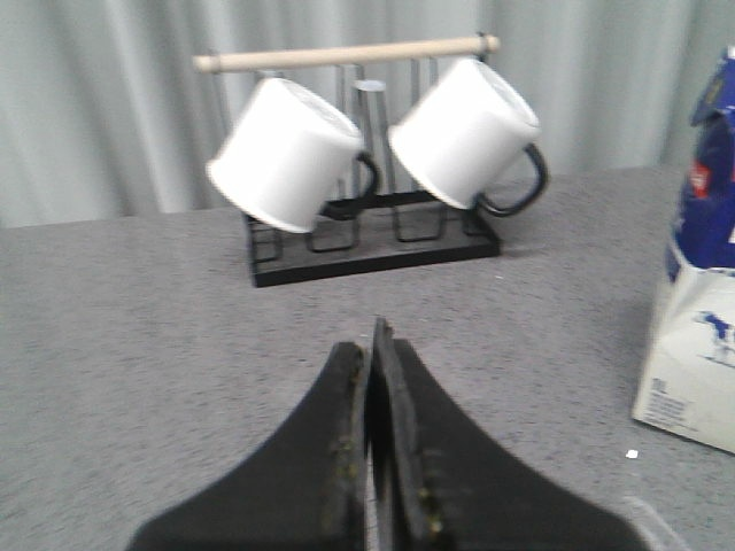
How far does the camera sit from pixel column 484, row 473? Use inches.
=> 3 inches
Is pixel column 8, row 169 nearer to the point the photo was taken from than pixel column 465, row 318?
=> no
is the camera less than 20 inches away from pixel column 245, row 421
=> yes
